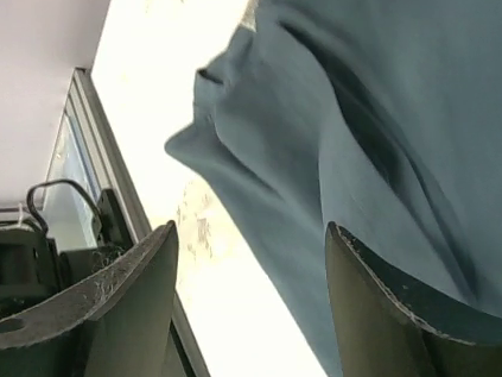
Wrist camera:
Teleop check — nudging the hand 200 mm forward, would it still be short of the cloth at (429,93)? No.
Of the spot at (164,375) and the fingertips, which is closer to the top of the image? The fingertips.
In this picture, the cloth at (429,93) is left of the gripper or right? Right.
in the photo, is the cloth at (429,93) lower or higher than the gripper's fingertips Higher.
